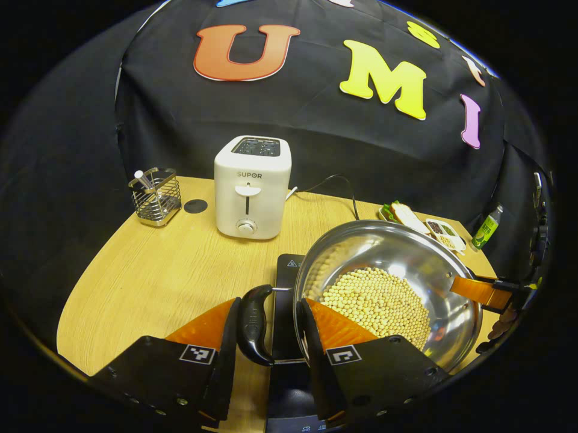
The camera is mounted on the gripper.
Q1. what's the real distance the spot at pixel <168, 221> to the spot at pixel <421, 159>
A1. 790 millimetres.

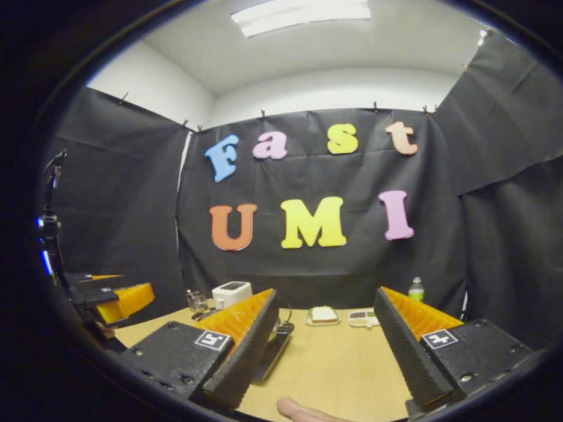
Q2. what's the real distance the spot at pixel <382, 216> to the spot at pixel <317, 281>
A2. 546 millimetres.

